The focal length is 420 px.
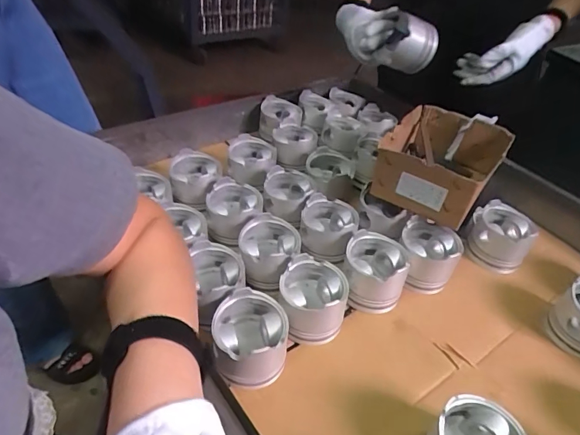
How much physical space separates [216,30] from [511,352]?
2362mm

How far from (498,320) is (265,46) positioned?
251.0 centimetres

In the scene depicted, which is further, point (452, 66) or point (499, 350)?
point (452, 66)

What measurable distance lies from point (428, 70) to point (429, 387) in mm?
642

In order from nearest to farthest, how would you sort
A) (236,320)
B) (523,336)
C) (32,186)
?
(32,186)
(236,320)
(523,336)

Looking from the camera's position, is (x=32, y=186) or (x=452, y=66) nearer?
(x=32, y=186)

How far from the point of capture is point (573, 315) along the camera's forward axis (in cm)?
60.7

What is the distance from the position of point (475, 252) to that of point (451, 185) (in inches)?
6.56

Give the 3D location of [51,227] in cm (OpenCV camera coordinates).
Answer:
(-14.8, 0.6, 26.3)

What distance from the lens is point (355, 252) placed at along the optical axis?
67.3cm

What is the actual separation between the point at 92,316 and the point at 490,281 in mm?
986

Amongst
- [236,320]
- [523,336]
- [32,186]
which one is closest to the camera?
[32,186]

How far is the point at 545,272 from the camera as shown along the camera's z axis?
0.753 meters

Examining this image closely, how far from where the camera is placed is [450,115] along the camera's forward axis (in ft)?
2.609

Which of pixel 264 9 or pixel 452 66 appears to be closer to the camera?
pixel 452 66

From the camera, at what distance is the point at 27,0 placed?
2.327ft

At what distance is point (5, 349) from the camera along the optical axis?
0.258m

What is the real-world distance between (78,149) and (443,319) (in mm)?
542

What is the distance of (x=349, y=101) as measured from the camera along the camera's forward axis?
1107mm

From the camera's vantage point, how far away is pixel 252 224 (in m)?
0.665

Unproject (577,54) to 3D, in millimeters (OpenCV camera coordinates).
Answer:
(1174, -666, 1723)

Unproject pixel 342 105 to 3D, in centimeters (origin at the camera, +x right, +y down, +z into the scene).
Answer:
(13.2, -28.3, 106.9)

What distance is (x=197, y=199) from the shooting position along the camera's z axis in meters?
0.722
